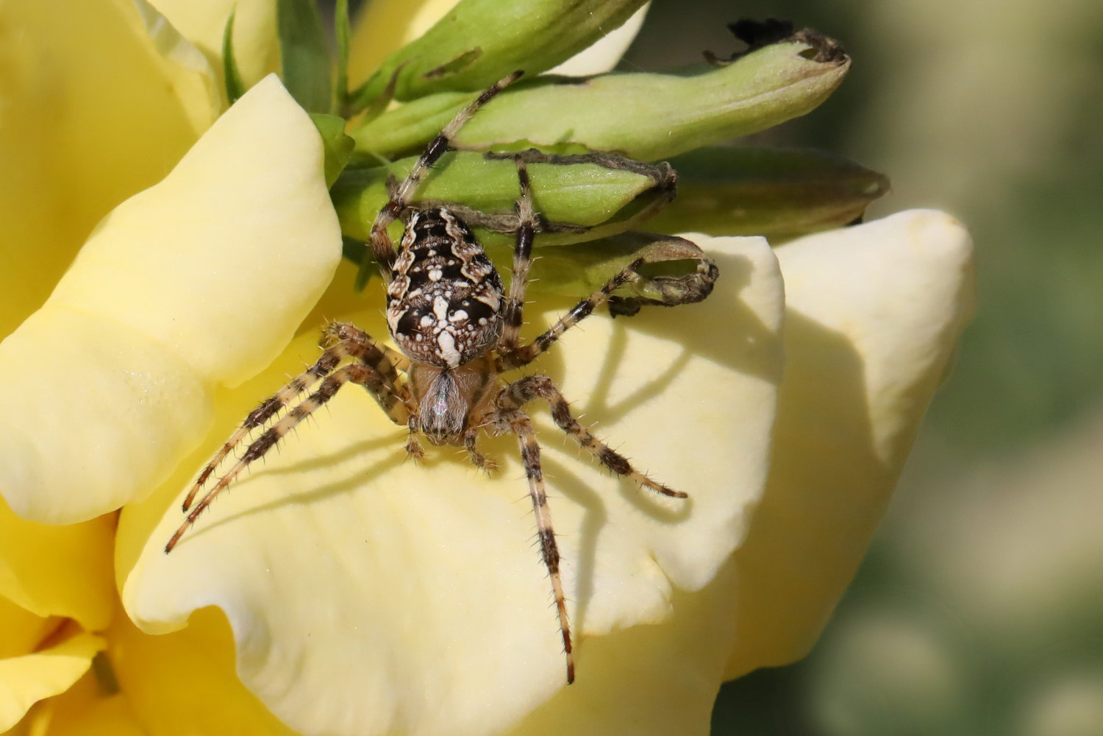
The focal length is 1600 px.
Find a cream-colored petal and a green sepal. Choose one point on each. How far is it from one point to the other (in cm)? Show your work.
Cream-colored petal: at (846, 411), depth ≈ 8.4 cm
Green sepal: at (629, 107), depth ≈ 7.5 cm
Offset in the image plane ≈ 1.9 cm
Depth offset = 8.4 - 7.5 = 0.9 cm
Straight-line distance = √(offset in the image plane² + depth offset²) = √(1.9² + 0.9²) = 2.1 cm
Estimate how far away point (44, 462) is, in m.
0.064
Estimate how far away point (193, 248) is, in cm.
6.8
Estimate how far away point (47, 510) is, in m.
0.064
